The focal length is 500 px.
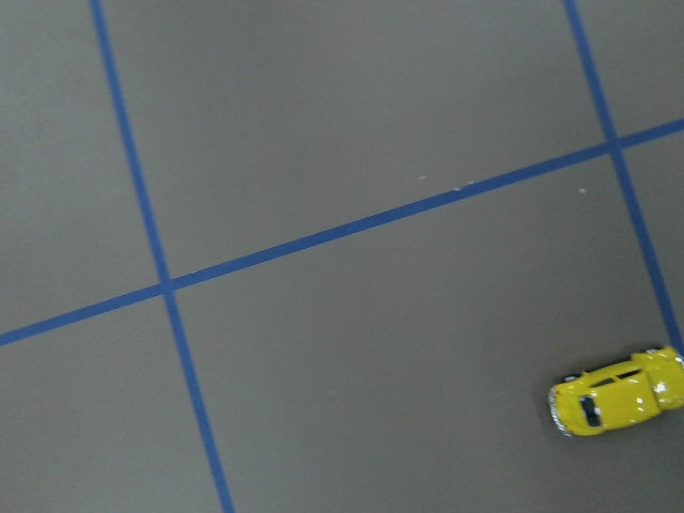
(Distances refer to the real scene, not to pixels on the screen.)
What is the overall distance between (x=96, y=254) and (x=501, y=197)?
1.157ft

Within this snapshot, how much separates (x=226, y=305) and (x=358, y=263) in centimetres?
12.0

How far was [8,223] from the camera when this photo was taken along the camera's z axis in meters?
0.436

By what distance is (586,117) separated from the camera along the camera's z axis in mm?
419

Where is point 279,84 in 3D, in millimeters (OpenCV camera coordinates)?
(-54, -151, 430)

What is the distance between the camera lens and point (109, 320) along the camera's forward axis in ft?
1.413

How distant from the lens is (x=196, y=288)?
16.89 inches

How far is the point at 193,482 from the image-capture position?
1.397ft

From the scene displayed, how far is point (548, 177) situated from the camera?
1.375 feet

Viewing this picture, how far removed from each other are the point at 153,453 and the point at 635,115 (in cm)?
50.1

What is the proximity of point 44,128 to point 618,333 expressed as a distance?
1.724ft

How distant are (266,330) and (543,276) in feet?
0.785

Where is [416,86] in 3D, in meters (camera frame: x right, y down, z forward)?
(0.064, -0.148, 0.425)

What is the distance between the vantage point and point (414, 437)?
420 mm

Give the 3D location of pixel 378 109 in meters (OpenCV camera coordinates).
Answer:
(0.032, -0.128, 0.426)

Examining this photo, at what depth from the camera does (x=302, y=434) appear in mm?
423

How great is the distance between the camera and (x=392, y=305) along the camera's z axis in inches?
16.63

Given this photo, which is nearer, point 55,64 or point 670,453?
point 670,453

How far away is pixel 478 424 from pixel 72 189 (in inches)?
15.93
